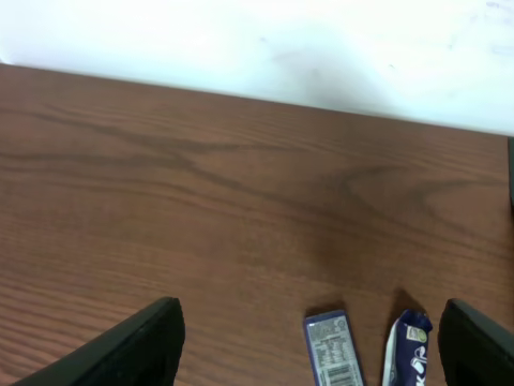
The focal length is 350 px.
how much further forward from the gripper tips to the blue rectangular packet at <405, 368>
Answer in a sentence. The forward distance from the fingertips along the gripper's axis to the blue rectangular packet at <405, 368> is 4.8 in.
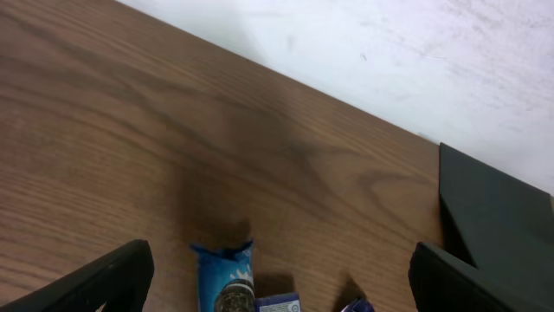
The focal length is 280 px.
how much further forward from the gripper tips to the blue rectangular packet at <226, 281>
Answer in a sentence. The forward distance from the fingertips along the gripper's axis to the blue rectangular packet at <226, 281> is 2.9 in.
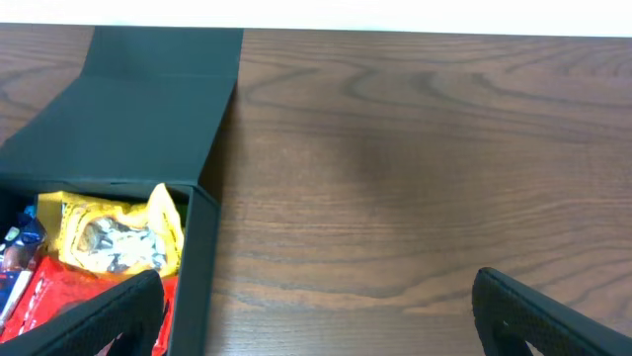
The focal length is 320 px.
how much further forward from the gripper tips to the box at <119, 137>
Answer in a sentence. The forward distance from the fingertips along the gripper's axis to the box at <119, 137> is 9.0 in.
